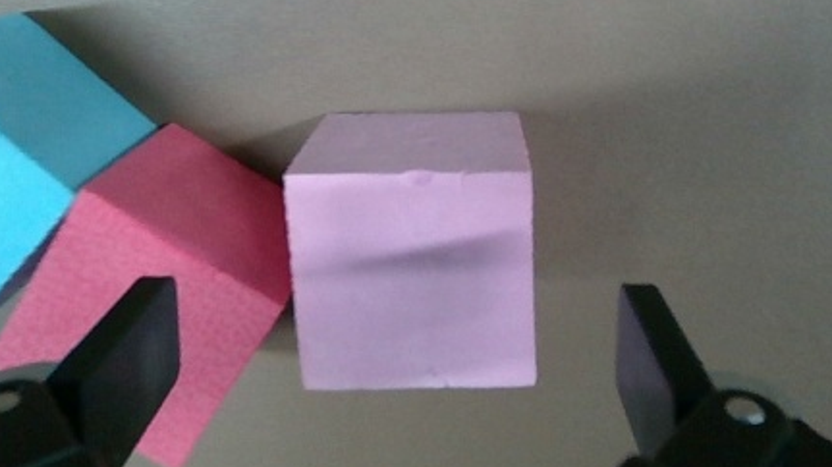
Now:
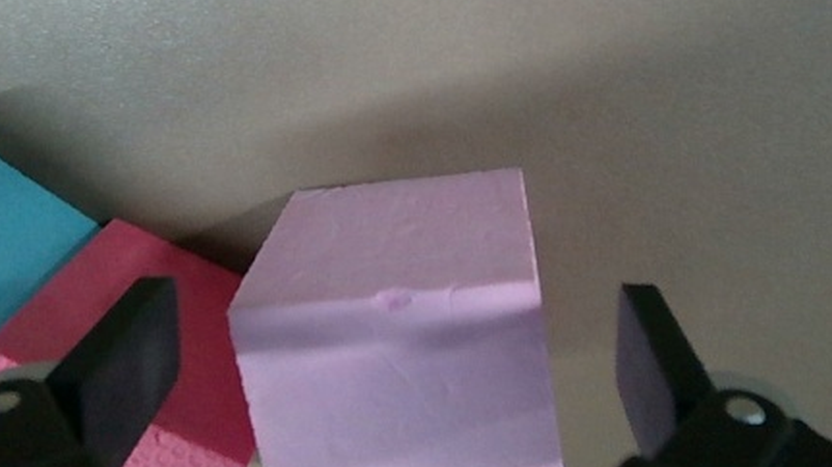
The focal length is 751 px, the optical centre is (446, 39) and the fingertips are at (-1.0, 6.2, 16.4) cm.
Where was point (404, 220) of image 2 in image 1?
[422, 135]
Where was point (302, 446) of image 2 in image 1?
[330, 293]
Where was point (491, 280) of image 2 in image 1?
[494, 170]
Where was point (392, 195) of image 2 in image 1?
[410, 121]
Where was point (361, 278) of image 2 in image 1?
[391, 164]
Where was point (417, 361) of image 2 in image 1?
[431, 225]
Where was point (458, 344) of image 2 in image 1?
[464, 213]
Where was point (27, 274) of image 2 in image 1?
[109, 148]
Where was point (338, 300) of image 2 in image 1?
[374, 174]
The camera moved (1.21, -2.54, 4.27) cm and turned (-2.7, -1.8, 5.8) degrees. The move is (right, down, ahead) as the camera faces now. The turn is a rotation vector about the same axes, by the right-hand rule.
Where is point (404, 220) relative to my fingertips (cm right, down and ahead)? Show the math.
In image 1: (422, 135)
Lens distortion: small
With the camera's turn undone = (422, 135) rotated by (2.7, 1.8, -5.8) degrees = (454, 100)
Disparity in y = 100 − 220 = -120 px
Pixels from centre = 100 − 39 = 61 px
Depth = (focal length × move down − pixels from centre × move ahead) ÷ disparity = (751 × (-2.54) − 61 × 4.27) ÷ (-120) = (-1907.54 − 260.47) ÷ (-120) = -2168.01 ÷ (-120) = 18.1 cm
Right of the camera = (x − centre x) × depth ÷ focal length = (404 − 446) × 18.1 ÷ 751 = -1.0 cm
Down from the camera = (y − centre y) × depth ÷ focal length = (220 − 39) × 18.1 ÷ 751 = 4.4 cm
Offset = (right, down, depth) − fingertips = (-1.0, 4.4, 18.1) − (-1.0, 6.2, 16.4) = (0.0, -1.8, 1.7) cm
Would the fingertips close on that exact spot? no
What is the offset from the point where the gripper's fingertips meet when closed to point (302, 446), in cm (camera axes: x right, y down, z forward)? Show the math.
In image 1: (330, 293)
Lens distortion: small
With the camera's turn undone = (330, 293) rotated by (2.7, 1.8, -5.8) degrees = (380, 262)
Disparity in y = 262 − 446 = -184 px
Pixels from centre = 262 − 39 = 223 px
Depth = (focal length × move down − pixels from centre × move ahead) ÷ disparity = (751 × (-2.54) − 223 × 4.27) ÷ (-184) = (-1907.54 − 952.21) ÷ (-184) = -2859.75 ÷ (-184) = 15.5 cm
Right of the camera = (x − centre x) × depth ÷ focal length = (302 − 446) × 15.5 ÷ 751 = -3.0 cm
Down from the camera = (y − centre y) × depth ÷ focal length = (446 − 39) × 15.5 ÷ 751 = 8.4 cm
Offset = (right, down, depth) − fingertips = (-3.0, 8.4, 15.5) − (-1.0, 6.2, 16.4) = (-2.0, 2.2, -0.9) cm
Would the fingertips close on that exact spot? no
